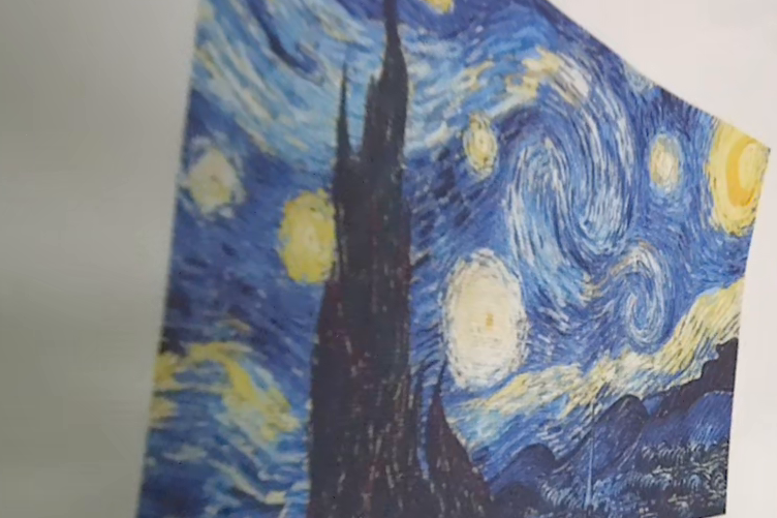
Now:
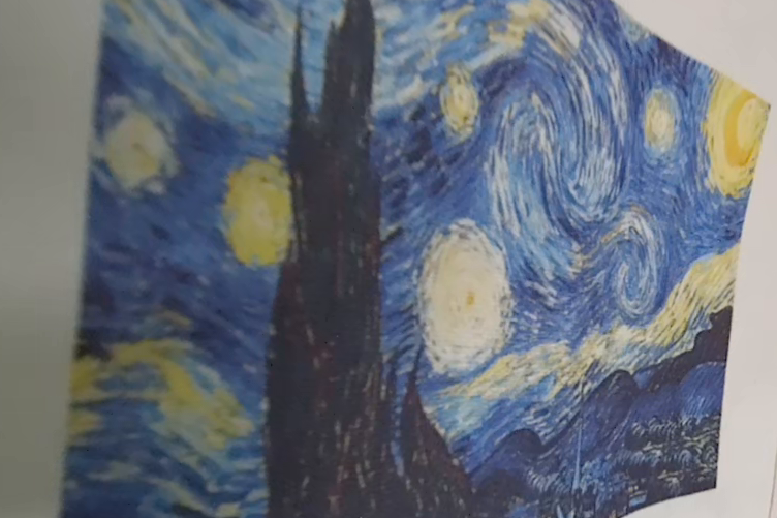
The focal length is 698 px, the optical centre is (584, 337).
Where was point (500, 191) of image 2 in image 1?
[516, 225]
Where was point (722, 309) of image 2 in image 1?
[728, 341]
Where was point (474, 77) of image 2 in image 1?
[493, 123]
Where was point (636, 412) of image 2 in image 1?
[646, 435]
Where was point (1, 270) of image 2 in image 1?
[103, 279]
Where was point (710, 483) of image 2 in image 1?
[719, 509]
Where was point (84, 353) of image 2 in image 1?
[165, 349]
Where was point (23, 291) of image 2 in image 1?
[118, 297]
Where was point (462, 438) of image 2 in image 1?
[481, 449]
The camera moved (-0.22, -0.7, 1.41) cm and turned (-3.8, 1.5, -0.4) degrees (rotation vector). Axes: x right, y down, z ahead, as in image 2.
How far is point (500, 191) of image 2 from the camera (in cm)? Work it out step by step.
Same point in image 1: (516, 225)
Lens distortion: small, but non-square pixels can throw off triangulation
Depth ≈ 15.4 cm
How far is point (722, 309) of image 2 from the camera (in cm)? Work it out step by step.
Same point in image 1: (728, 341)
Lens distortion: small
With the camera's turn undone = (728, 341) rotated by (3.8, -1.5, 0.4) degrees = (709, 296)
Parallax in x = 709 - 722 = -13 px
Pixels from centre = 709 - 584 = 125 px
Depth = (focal length · move right - pixels from centre · move ahead) / parallax = (698 · (-0.22) - 125 · 1.41) / (-13) = (-153.56 - 176.25) / (-13) = -329.81 / (-13) = 25.4 cm
